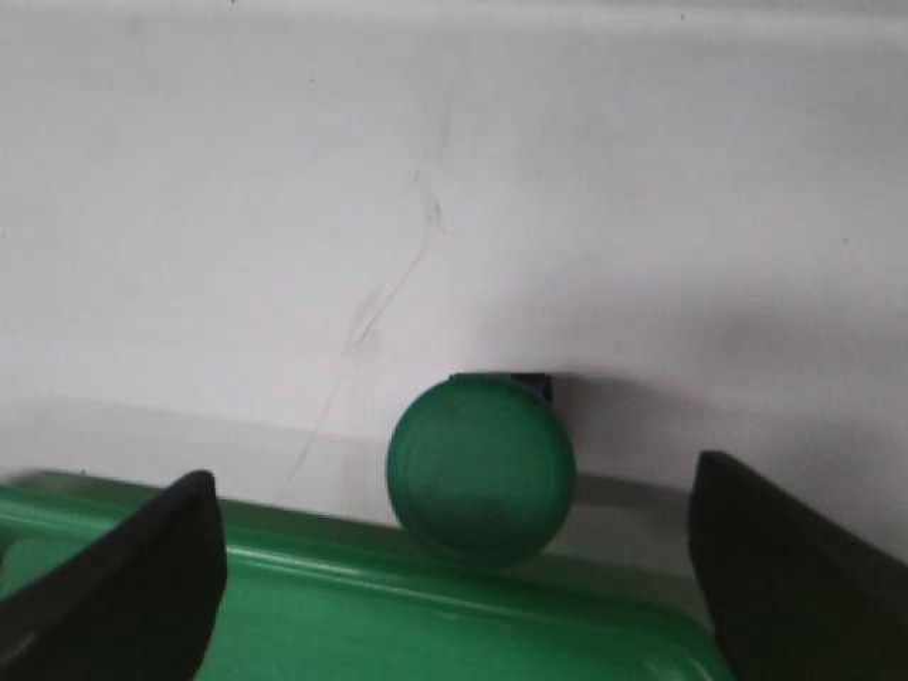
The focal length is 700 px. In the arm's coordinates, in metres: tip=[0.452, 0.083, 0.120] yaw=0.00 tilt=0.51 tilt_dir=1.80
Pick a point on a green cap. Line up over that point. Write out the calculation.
Green cap: pixel (483, 468)
Going straight down, the gripper lands at: (482, 498)
Offset right in the image ≈ 0.001 m
Offset up in the image ≈ 0.006 m
Image right, in the arm's axes = (cos(yaw), sin(yaw)) = (cos(0.00), sin(0.00)) = (1.000, 0.000)
Image up, in the arm's axes = (-sin(yaw), cos(yaw)) = (0.000, 1.000)
Move = offset right * image right + offset up * image up = 0.001 * (1.000, 0.000) + 0.006 * (0.000, 1.000) = (0.001, 0.006) m
Target = tip + move = (0.452, 0.083) + (0.001, 0.006) = (0.453, 0.089) m
Distance to move = sqrt(0.001^2 + 0.006^2) = 0.006 m
Lined up before the move (within 0.02 m)? 0.006 < 0.02, so yes
